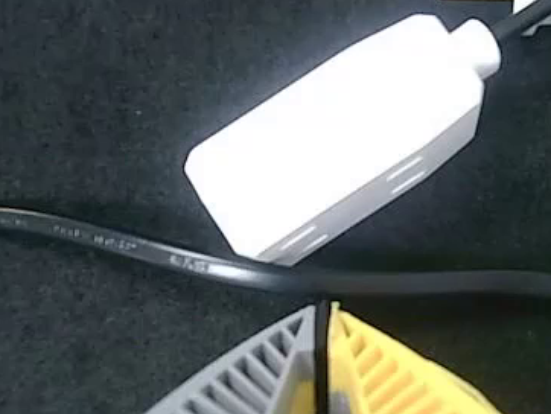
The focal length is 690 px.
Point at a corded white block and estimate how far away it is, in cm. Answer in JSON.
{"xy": [341, 142], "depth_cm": 11.1}
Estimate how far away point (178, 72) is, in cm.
14.2
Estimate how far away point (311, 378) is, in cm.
11.7
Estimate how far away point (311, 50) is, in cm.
14.2
